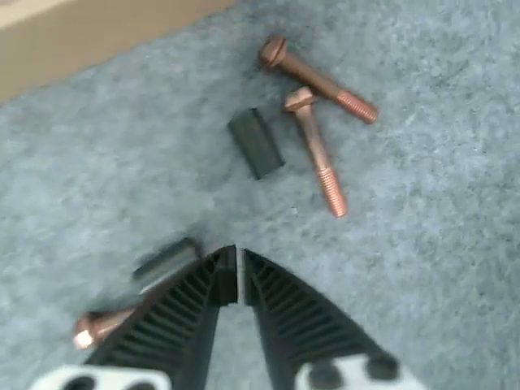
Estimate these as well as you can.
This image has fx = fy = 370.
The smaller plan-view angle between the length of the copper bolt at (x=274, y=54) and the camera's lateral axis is 26°.
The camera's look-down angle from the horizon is 80°.
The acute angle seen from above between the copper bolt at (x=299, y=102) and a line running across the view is 63°.
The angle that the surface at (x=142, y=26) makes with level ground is 89°.
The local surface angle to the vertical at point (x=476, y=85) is 90°.
